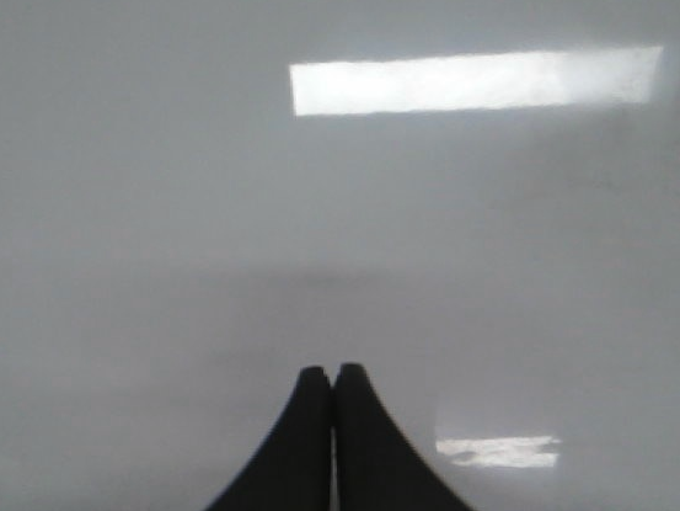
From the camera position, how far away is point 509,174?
0.608ft

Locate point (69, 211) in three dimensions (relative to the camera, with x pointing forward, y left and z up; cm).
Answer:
(18.7, 8.4, 1.4)

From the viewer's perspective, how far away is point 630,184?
0.182 m

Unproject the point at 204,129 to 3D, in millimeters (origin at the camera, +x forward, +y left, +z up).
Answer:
(191, 43, 40)

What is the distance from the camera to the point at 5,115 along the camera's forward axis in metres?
0.193

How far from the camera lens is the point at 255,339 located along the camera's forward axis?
0.590 ft

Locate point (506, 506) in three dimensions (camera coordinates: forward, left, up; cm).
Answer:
(17.2, -4.7, -7.0)

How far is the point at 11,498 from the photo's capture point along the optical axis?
17.4 centimetres

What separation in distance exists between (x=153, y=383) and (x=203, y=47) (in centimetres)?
10.8

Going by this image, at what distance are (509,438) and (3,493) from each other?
0.478 ft

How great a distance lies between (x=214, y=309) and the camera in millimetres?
181

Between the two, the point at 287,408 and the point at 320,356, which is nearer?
the point at 287,408

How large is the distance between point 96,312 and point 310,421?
0.114 m

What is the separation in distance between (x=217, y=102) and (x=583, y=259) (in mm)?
123

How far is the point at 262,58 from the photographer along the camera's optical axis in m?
0.195

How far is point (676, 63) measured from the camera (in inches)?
7.37

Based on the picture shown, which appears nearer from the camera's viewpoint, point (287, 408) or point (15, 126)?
point (287, 408)

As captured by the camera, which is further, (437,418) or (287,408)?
(437,418)

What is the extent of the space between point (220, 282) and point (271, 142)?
0.047 metres

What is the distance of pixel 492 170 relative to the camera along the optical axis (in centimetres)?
18.6

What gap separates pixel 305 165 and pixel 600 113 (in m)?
0.092
